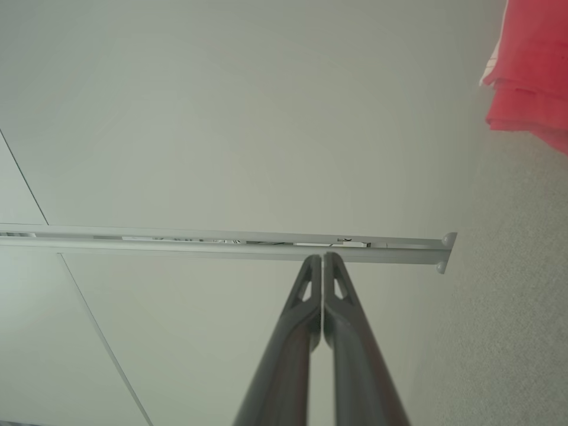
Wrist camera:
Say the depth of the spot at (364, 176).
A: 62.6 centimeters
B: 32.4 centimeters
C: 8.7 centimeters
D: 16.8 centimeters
A: 62.6 centimeters
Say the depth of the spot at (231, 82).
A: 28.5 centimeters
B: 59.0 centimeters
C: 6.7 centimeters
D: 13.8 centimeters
B: 59.0 centimeters
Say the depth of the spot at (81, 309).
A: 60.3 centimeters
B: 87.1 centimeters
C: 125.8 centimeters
B: 87.1 centimeters
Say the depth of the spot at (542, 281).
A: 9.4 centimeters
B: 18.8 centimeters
B: 18.8 centimeters
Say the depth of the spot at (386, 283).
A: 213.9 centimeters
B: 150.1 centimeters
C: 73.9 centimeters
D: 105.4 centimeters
C: 73.9 centimeters
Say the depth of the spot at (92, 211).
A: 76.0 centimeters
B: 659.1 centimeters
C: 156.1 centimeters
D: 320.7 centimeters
A: 76.0 centimeters
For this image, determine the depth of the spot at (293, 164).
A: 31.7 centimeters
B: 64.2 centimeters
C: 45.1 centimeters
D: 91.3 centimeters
B: 64.2 centimeters
